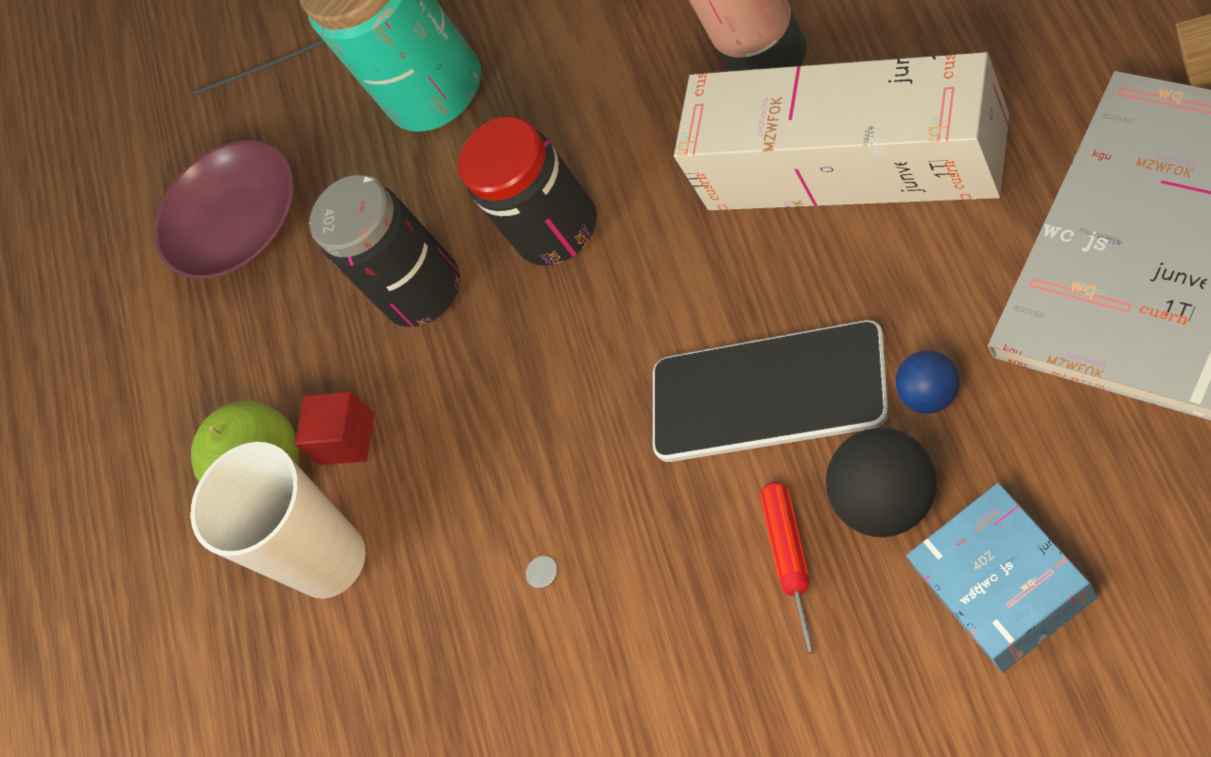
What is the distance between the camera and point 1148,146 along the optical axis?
3.889ft

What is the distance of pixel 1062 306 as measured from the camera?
1158 millimetres

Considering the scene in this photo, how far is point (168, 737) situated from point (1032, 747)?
59.2cm

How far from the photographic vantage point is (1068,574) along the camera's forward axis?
3.510ft

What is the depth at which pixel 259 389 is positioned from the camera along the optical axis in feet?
4.59

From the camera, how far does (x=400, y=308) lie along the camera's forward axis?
1338 millimetres

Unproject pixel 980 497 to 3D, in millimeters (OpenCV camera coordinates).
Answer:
(224, 71, 1111)

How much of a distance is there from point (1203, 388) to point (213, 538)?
2.071ft

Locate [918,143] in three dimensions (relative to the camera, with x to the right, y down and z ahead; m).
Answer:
(0.199, -0.150, 1.187)

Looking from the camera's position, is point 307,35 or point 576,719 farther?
point 307,35

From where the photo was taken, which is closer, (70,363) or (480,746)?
(480,746)

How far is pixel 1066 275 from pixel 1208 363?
0.353ft

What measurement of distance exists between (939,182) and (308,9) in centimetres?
47.0

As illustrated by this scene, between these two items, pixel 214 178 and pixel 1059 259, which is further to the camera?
pixel 214 178

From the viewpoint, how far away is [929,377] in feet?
3.77

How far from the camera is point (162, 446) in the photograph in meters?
1.41

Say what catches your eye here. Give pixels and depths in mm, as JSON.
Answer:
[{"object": "screwdriver", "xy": [786, 548], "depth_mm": 1156}, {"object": "box", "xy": [1002, 576], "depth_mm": 1084}]

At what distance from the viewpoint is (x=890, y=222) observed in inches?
49.35
